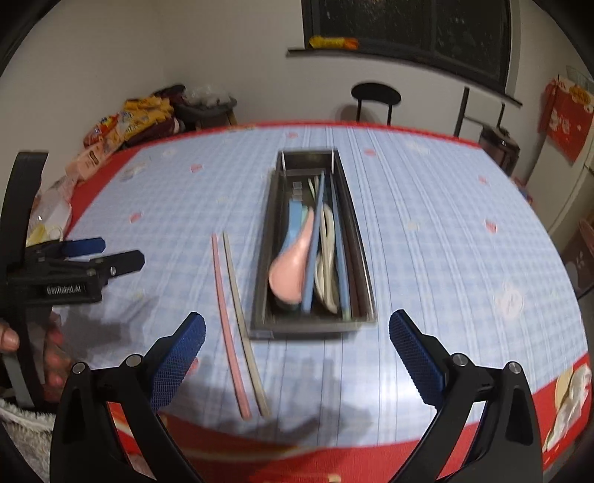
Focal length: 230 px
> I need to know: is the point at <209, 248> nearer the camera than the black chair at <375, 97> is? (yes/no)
yes
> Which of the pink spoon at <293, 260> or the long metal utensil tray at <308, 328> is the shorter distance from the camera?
the long metal utensil tray
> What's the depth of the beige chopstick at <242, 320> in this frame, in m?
0.213 m
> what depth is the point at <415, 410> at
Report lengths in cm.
14.3 cm
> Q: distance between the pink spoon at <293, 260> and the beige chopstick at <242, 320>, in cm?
7.8 cm
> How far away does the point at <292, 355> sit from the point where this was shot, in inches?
7.5 in
